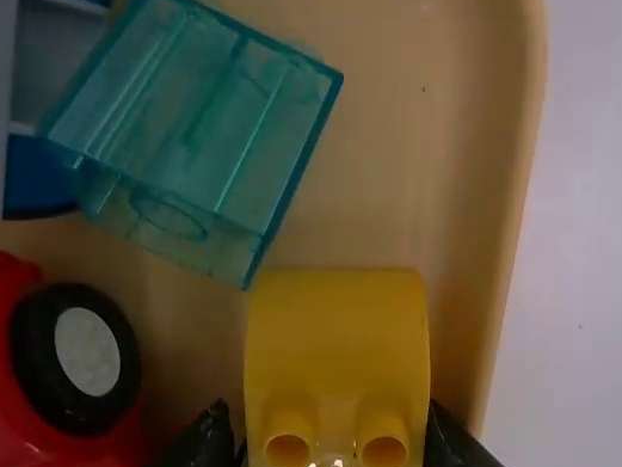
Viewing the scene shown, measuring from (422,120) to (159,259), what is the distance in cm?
5.8

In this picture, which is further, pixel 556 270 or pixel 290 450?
pixel 556 270

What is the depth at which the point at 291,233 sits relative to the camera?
93 mm

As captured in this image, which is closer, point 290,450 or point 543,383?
point 290,450

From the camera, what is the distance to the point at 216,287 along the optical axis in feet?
0.316

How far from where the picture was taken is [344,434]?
0.248 ft

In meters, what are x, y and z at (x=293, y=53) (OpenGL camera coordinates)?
(-0.003, 0.028, -0.075)

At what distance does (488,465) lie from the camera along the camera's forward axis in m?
0.065

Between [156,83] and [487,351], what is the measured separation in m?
0.078

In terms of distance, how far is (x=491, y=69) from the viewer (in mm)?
83

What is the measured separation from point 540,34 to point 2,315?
10.3cm

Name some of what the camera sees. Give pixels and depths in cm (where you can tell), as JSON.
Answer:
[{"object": "clear teal block", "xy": [192, 124]}, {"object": "yellow block", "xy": [338, 339], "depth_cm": 7.7}]

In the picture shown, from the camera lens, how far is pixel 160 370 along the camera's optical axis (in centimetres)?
10.3

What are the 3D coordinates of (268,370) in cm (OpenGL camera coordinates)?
(-0.7, -2.3, -7.6)

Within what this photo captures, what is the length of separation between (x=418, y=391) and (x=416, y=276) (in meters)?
0.022

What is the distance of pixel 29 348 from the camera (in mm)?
76

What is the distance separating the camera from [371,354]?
0.249ft
